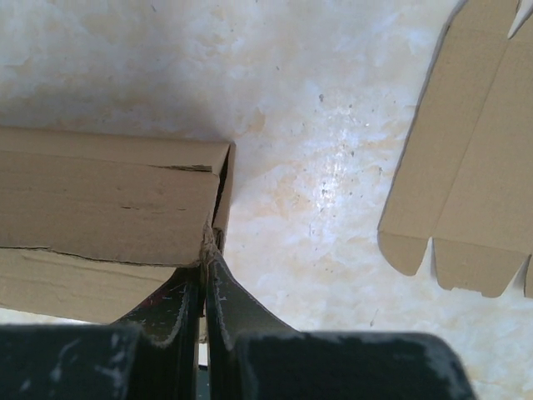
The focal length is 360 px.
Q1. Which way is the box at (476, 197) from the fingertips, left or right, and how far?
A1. 9.4in to the right.

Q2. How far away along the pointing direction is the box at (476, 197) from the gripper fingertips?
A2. ~5.0in.

